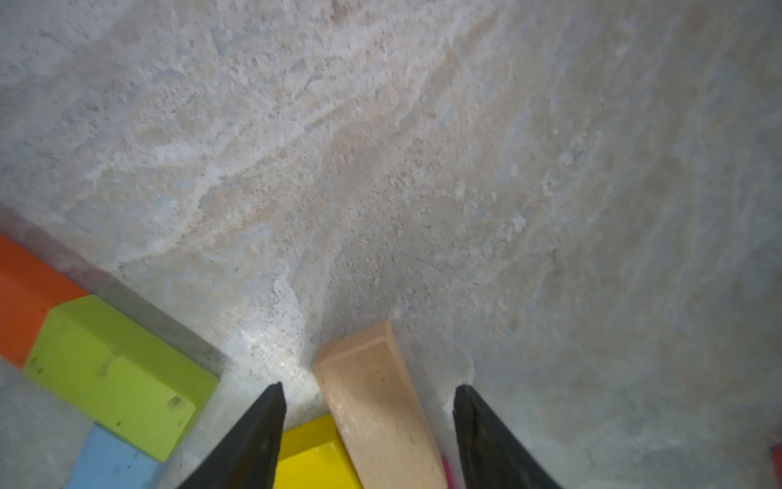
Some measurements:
Input: If I want the fingers aimed exactly at the yellow block at (314, 458), how do I shift them without going forward (centimeters)? A rough figure will do. Tell me briefly.
Output: Approximately 2 centimetres left and 3 centimetres down.
Input: how far is the green block at (113, 372) off the gripper centerline, left or right (centimeters)? A rough figure will do. Tell me briefly.
Output: 10 centimetres left or so.
Input: i need the depth for the wood block at (376, 402)
(Unit: centimeters) A rough figure will do. Tell me briefly.
Output: Approximately 10 centimetres.
Input: Distance of the green block at (113, 372) from the lens (centimeters)? A rough figure will do. Tell me briefly.
Output: Maybe 10 centimetres.
